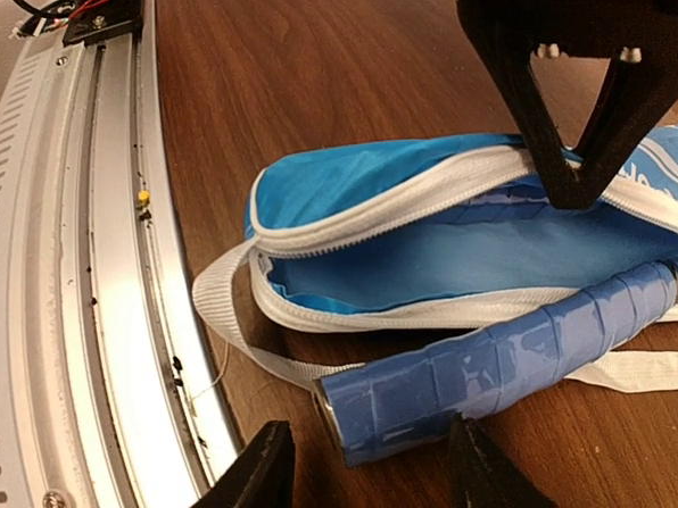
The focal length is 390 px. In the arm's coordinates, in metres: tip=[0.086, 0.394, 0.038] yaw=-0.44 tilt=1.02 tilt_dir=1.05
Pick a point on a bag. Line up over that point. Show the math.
Bag: pixel (433, 232)
Where the gripper would land: (371, 439)
Error right in the image ≈ 0.030 m
Error up in the image ≈ 0.083 m
Image right, in the arm's axes = (cos(yaw), sin(yaw)) = (cos(-0.44), sin(-0.44)) = (0.905, -0.426)
Image up, in the arm's axes = (-sin(yaw), cos(yaw)) = (0.426, 0.905)
Move = error right × image right + error up × image up = 0.030 × (0.905, -0.426) + 0.083 × (0.426, 0.905) = (0.063, 0.062) m
Target = tip + move = (0.086, 0.394) + (0.063, 0.062) = (0.149, 0.456) m
Distance to move = √(0.063² + 0.062²) = 0.088 m
Lined up before the move (within 0.02 m)? 0.088 ≥ 0.02, so no
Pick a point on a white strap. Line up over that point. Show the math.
White strap: pixel (212, 289)
Where the gripper would land: (371, 439)
Error right in the image ≈ -0.046 m
Error up in the image ≈ 0.038 m
Image right, in the arm's axes = (cos(yaw), sin(yaw)) = (cos(-0.44), sin(-0.44)) = (0.905, -0.426)
Image up, in the arm's axes = (-sin(yaw), cos(yaw)) = (0.426, 0.905)
Move = error right × image right + error up × image up = -0.046 × (0.905, -0.426) + 0.038 × (0.426, 0.905) = (-0.025, 0.054) m
Target = tip + move = (0.086, 0.394) + (-0.025, 0.054) = (0.061, 0.448) m
Distance to move = √((-0.025)² + 0.054²) = 0.060 m
Lined up before the move (within 0.02 m)? 0.060 ≥ 0.02, so no
